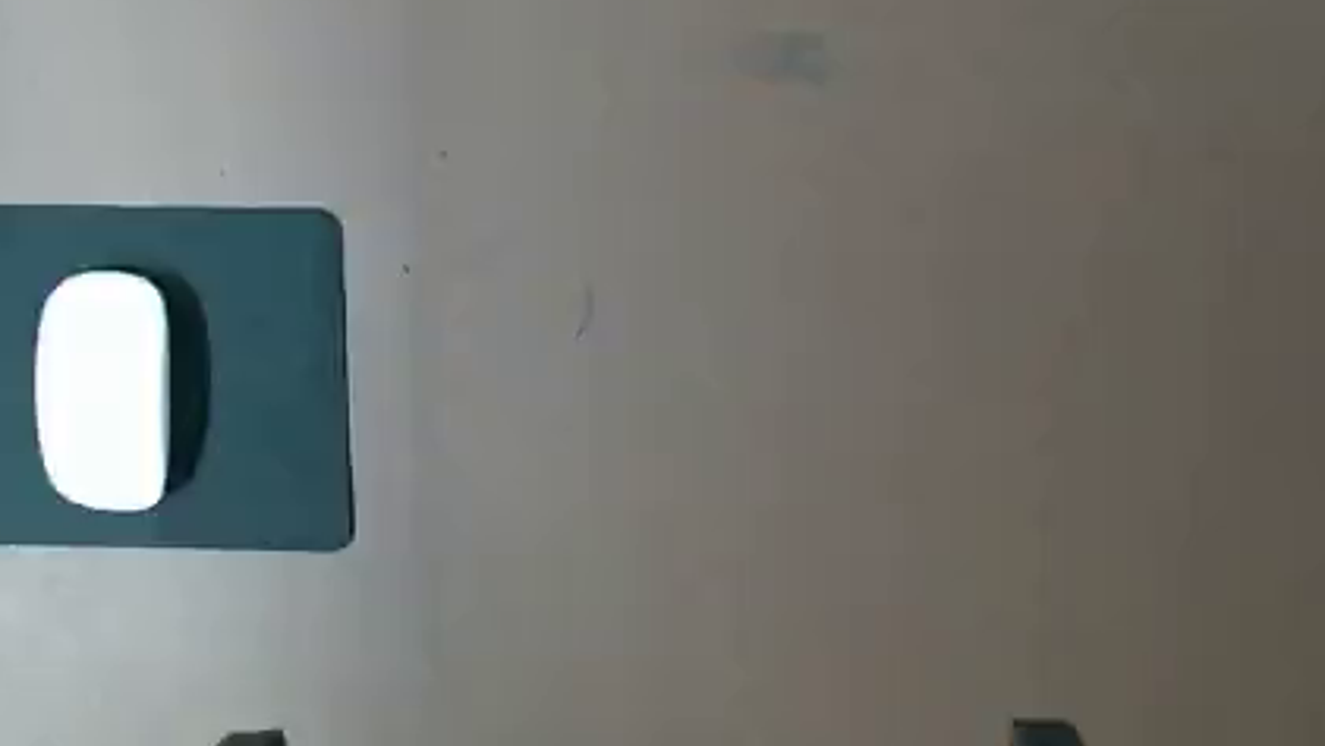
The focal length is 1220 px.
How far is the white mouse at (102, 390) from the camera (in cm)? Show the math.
Real size ~ 11.0 cm
Opposite edges: (102, 272), (102, 508)
Apparent size = 508 - 272 = 236 px
Distance = focal length * real size / apparent size = 1220 * 11.0 / 236 = 56.9 cm
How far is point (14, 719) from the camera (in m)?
0.596
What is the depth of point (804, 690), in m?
0.587
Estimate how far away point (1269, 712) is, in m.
0.585
